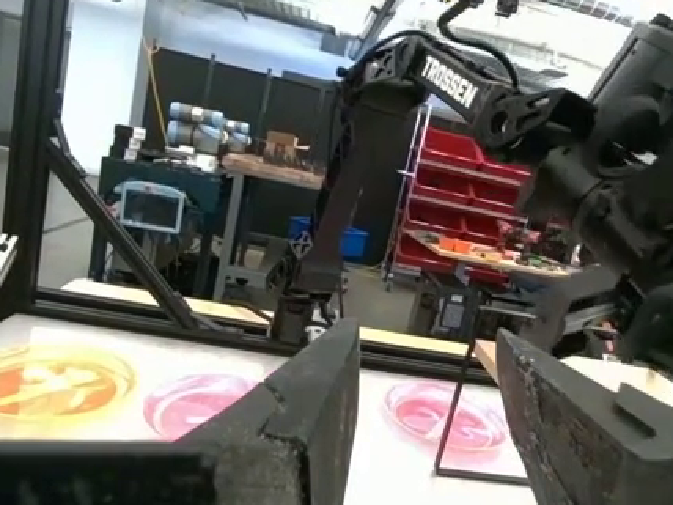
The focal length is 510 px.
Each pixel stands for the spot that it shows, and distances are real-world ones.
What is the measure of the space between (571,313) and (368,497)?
11.12 inches

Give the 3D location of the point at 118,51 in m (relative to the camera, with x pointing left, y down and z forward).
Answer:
(1.939, -1.803, 4.660)

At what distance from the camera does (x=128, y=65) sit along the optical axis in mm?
4687

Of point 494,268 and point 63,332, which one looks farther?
point 494,268

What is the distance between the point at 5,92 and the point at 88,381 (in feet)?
16.449

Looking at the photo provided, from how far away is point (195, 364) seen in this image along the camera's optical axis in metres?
0.635

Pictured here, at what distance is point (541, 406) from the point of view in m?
0.079

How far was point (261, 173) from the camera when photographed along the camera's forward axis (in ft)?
8.752

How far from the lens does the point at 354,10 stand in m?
4.760

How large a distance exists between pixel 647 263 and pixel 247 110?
154.99 inches

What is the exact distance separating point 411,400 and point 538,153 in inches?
15.42

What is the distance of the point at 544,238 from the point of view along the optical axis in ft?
11.144

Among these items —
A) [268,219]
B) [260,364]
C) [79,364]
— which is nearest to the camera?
[79,364]

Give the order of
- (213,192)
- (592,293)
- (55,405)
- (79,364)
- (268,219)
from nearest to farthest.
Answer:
(592,293)
(55,405)
(79,364)
(213,192)
(268,219)

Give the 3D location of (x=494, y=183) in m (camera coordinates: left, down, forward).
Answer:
(-1.277, -0.557, 4.018)

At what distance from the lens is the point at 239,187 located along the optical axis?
270.3 centimetres

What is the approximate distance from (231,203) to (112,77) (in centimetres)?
274.7

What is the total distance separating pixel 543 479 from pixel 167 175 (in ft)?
8.928

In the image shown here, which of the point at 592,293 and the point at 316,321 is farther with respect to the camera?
the point at 316,321

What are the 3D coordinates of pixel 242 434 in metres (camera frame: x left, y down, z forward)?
(0.011, 0.022, 0.062)

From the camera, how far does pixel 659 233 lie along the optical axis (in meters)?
0.266

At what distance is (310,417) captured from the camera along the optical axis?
6.6 cm

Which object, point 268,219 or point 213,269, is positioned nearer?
point 213,269
